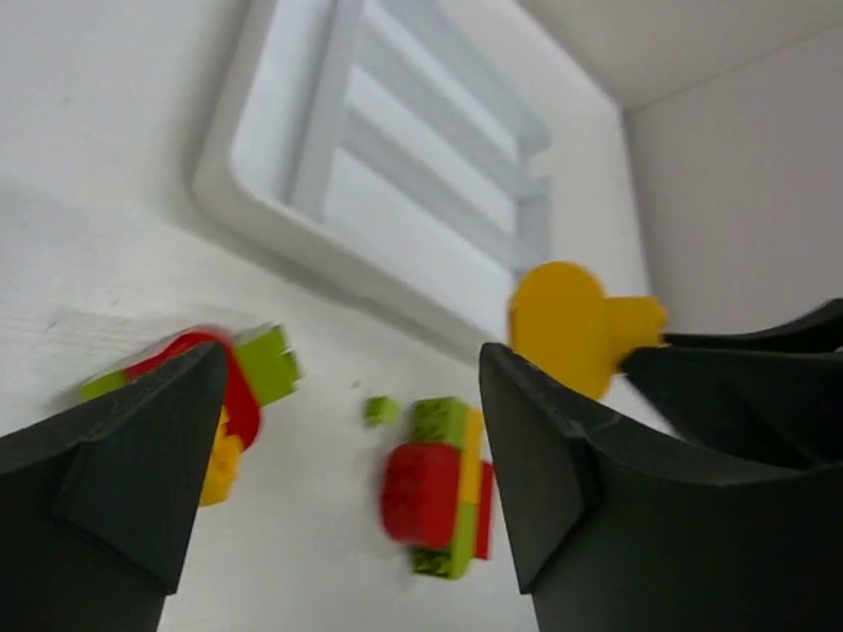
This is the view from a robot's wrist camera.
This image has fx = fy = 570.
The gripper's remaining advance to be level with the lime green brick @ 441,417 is 0.092 m.
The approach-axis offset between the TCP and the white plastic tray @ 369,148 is 0.247 m.
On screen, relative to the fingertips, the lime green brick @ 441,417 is lower.
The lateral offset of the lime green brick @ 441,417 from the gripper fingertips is 0.046 m to the right.
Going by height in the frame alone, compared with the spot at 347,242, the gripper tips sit lower.
